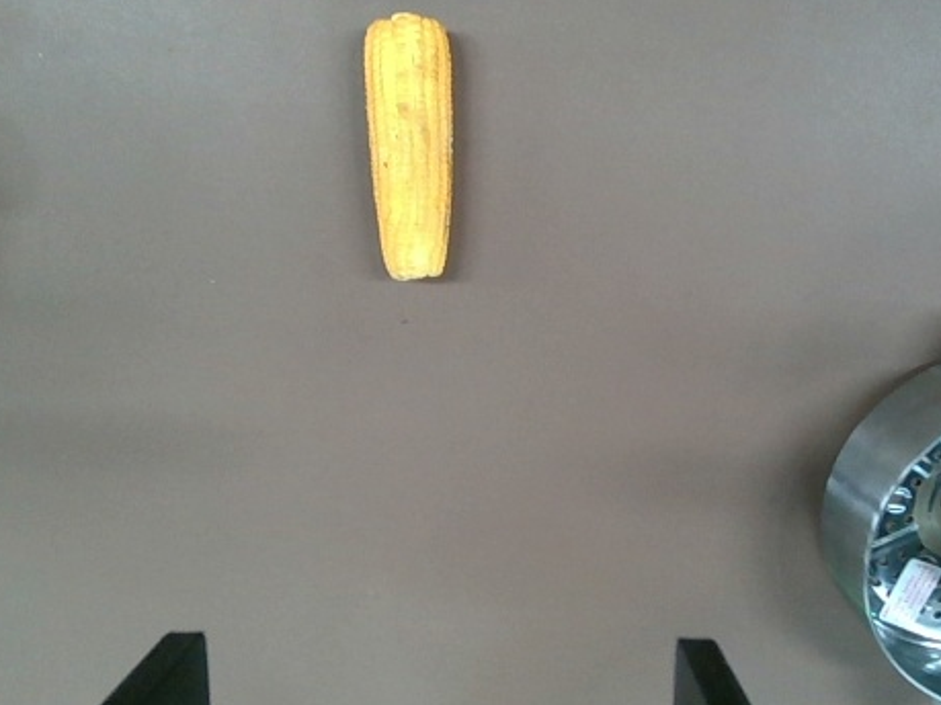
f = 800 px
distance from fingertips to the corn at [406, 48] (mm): 375
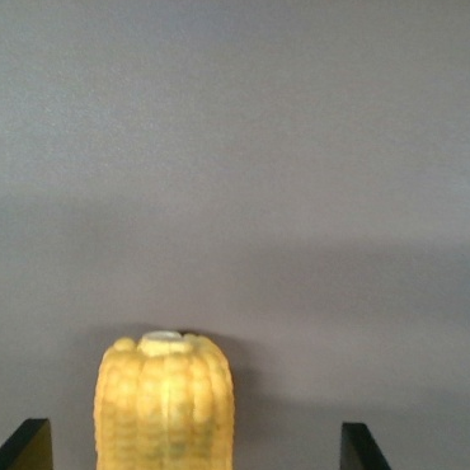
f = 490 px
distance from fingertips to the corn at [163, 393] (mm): 19
